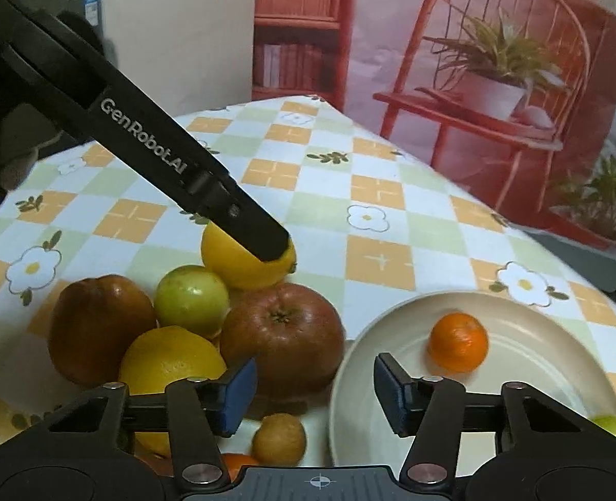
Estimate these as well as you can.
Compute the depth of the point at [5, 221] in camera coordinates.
0.304 m
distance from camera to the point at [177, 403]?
0.084 m
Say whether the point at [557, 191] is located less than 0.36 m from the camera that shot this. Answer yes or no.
no
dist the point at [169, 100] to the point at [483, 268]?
1.186 m
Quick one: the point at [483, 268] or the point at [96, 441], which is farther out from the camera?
the point at [483, 268]
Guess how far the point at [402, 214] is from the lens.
0.359 m
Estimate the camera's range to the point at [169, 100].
1.172 m
